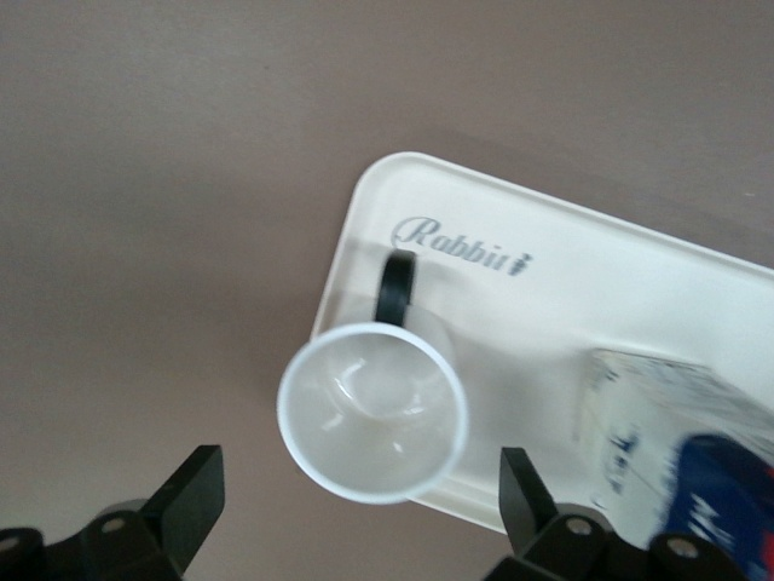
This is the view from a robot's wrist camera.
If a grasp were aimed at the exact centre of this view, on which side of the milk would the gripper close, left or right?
left
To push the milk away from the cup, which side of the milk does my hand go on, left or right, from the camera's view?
left
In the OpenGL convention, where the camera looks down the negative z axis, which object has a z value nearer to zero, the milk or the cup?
the milk
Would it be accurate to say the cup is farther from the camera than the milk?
yes
